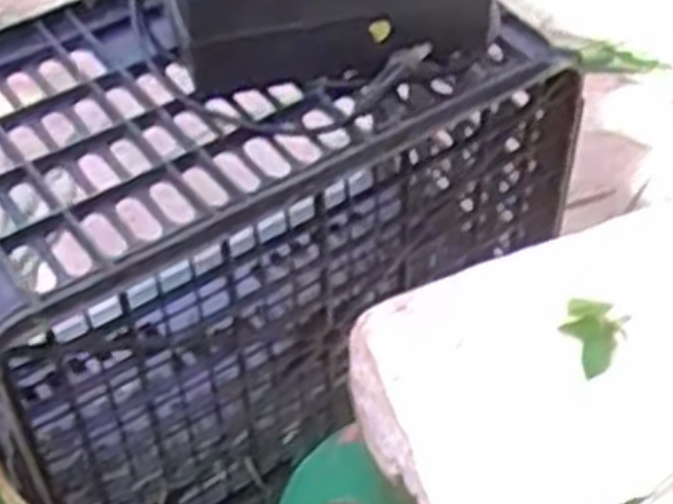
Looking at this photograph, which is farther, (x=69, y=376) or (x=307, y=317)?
(x=307, y=317)

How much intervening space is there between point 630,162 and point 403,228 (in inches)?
17.97

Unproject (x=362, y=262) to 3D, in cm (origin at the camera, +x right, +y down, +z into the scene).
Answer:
(1.9, 0.8, 80.5)

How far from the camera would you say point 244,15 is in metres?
0.72

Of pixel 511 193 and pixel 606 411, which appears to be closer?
pixel 606 411

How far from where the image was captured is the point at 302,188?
2.324 feet

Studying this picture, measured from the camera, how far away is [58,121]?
2.564 feet

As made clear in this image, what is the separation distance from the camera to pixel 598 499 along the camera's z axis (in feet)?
2.07

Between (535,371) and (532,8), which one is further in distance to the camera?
(532,8)

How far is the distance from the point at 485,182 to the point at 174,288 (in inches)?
10.73

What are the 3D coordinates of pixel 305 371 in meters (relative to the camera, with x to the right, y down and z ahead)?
(-0.023, 0.090, 0.840)

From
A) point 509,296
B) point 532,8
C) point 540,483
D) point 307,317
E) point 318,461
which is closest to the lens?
point 540,483

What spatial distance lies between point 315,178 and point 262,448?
26.7 cm

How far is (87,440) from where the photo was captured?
742mm

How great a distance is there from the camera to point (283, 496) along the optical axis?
2.905ft

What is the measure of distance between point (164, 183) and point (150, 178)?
0.033ft

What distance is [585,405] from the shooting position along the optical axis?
2.228 feet

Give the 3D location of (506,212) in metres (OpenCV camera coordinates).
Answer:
(0.136, -0.031, 0.890)

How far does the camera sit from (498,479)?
2.126 feet

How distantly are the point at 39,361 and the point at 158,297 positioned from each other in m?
0.08

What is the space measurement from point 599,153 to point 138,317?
2.137ft

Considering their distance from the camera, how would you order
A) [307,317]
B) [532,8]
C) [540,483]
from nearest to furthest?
[540,483]
[307,317]
[532,8]

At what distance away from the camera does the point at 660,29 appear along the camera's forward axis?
1.35 meters
